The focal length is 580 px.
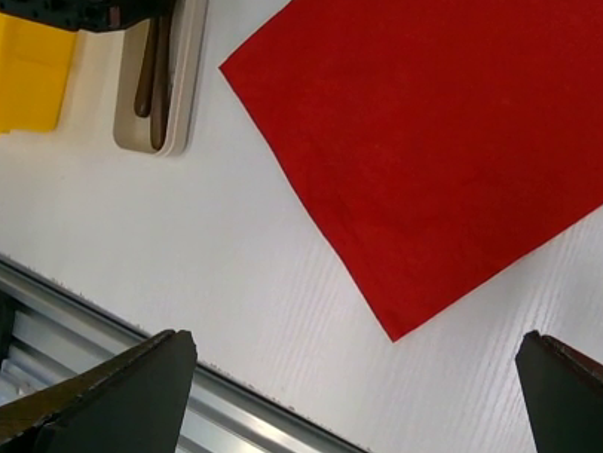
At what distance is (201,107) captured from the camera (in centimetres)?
39.1

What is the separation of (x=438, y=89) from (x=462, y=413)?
0.174 metres

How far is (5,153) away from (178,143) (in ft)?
0.595

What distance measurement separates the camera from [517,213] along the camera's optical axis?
285 mm

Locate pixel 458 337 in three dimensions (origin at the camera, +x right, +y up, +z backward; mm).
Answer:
(84, -60, -302)

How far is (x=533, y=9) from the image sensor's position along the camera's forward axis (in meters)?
0.282

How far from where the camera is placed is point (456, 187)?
0.989ft

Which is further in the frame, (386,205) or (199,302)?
(199,302)

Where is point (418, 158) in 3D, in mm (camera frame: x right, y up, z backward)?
(63, 37, -312)

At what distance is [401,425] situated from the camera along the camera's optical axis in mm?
318

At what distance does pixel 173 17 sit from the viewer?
394 millimetres

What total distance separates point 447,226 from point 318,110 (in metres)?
0.102

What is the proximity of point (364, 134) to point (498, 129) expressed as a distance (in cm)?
7.4

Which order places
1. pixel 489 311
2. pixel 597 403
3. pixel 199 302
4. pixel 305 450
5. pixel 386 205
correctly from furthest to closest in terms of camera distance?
pixel 199 302 > pixel 305 450 > pixel 386 205 > pixel 489 311 > pixel 597 403

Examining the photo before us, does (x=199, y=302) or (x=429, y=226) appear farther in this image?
(x=199, y=302)

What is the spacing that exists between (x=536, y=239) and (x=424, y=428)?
0.121 metres

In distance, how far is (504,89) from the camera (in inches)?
11.39

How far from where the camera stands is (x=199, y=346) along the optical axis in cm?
39.3

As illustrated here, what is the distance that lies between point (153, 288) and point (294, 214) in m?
0.125

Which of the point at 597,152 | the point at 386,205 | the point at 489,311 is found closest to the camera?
the point at 597,152

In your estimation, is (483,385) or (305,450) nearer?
(483,385)

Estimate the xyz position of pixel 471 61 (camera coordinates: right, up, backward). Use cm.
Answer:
(8.8, 8.5, -29.8)

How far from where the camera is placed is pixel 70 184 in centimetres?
45.4
